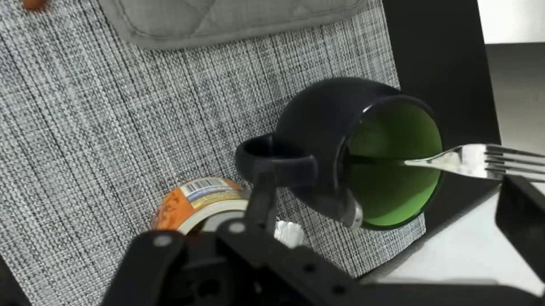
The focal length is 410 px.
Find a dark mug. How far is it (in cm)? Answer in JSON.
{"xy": [350, 116], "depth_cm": 23.8}
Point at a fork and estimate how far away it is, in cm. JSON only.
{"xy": [480, 161], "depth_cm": 25.2}
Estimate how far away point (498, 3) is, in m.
0.503
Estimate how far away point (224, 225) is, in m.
0.116
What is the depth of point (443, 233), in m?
0.443
